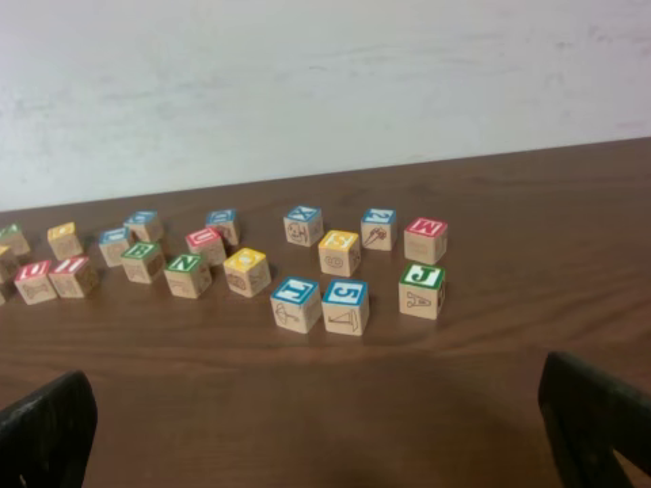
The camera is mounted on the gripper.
Find the distance between pixel (231,102) and the camera. In cm, please. No need to be exact.
Answer:
56 cm
From where the camera sits, does pixel (3,204) lie nearer than pixel (558,247)? (Y/N)
Answer:
N
Pixel (465,468) is how far from the camera? In cm, please. No need to be exact.
Answer:
25 cm
Is pixel (511,71) or pixel (225,218) the nearer one?
Answer:
Pixel (225,218)
Estimate the distance between the camera and pixel (229,362). In cm, please. No need to be exact.
Answer:
33 cm
Please determine how far apart pixel (231,102) and pixel (465,468) are. In cm, please. No need to be exact.
Answer:
48 cm
